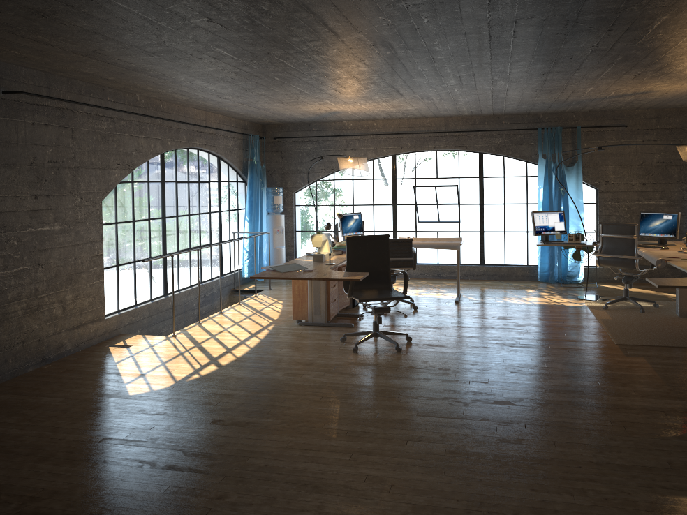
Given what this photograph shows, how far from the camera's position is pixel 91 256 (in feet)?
19.5

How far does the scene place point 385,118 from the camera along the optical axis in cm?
937

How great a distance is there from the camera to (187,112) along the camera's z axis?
7.64 m

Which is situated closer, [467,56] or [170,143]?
[467,56]

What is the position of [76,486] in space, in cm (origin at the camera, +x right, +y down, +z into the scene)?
(-136, 115, 326)

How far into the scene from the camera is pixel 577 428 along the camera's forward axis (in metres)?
3.86

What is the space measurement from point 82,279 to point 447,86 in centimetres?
409

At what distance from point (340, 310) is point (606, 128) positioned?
4823 mm

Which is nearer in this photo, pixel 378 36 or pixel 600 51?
pixel 378 36

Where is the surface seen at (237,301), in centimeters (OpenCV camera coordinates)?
(-154, 63, 903)

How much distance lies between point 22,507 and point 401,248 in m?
4.98

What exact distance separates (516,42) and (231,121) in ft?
17.9

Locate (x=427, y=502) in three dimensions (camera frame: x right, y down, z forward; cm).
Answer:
(40, 115, 304)

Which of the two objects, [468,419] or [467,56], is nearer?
[468,419]

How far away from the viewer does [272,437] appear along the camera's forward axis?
3.82 m

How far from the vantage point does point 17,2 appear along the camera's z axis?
10.5 feet

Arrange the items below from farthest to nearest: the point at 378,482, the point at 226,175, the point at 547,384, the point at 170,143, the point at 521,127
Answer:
the point at 226,175 > the point at 521,127 > the point at 170,143 > the point at 547,384 > the point at 378,482

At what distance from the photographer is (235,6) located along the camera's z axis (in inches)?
131

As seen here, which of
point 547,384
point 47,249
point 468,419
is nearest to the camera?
point 468,419

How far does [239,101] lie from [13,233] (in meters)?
3.14

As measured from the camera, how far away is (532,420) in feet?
13.1

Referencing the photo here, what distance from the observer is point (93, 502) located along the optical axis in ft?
10.1

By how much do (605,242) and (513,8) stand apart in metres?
4.51
